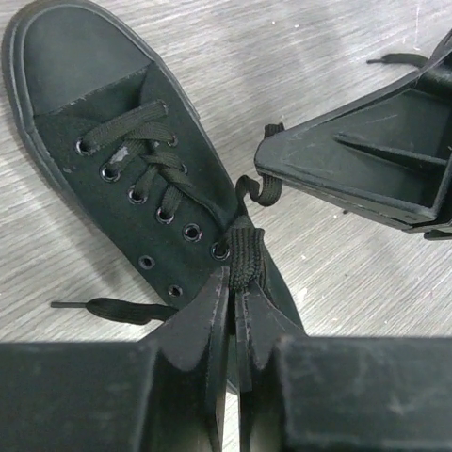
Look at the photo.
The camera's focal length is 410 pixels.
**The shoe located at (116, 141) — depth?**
19.5cm

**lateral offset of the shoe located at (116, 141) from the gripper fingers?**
left 5.5cm

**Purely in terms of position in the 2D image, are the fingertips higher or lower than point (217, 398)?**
higher

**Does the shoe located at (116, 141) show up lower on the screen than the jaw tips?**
no

